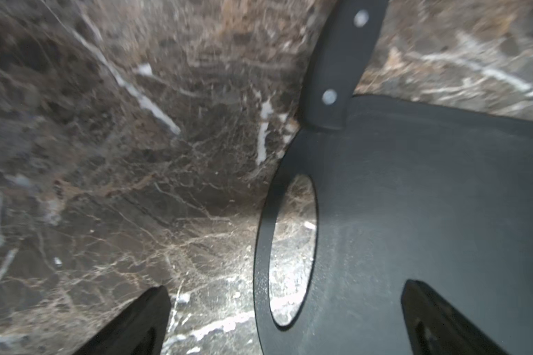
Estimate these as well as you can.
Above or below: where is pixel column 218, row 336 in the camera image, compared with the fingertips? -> Below
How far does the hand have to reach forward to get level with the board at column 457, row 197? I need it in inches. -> 3.0in
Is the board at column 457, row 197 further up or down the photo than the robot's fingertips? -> Up
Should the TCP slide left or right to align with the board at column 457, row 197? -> Right
